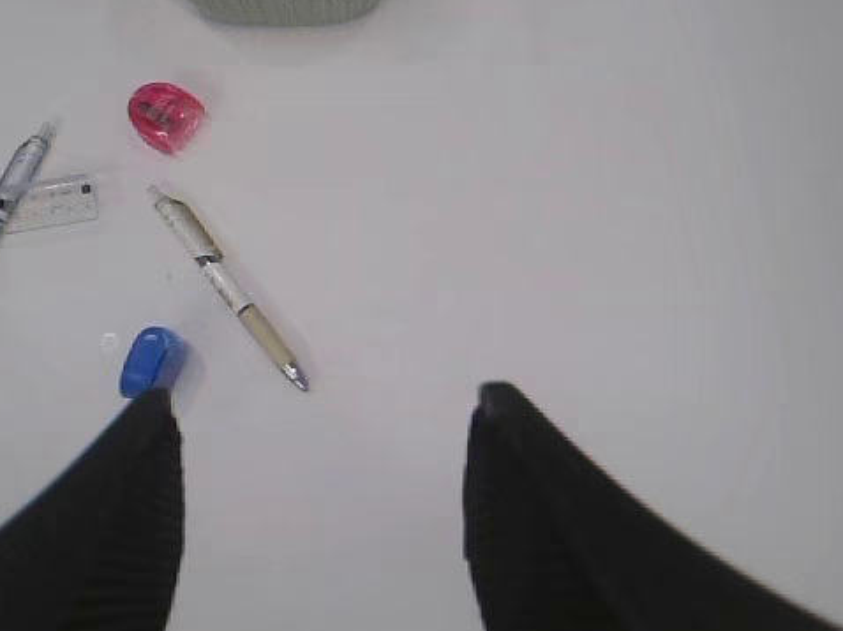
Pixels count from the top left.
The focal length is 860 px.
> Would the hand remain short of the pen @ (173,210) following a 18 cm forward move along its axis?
Yes
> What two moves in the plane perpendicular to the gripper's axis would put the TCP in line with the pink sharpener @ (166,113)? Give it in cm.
Left by 8.2 cm; down by 7.5 cm
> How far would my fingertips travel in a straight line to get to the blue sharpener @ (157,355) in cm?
About 32.6 cm
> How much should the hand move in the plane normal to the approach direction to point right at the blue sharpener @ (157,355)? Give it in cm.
Left by 7.6 cm; down by 16.4 cm
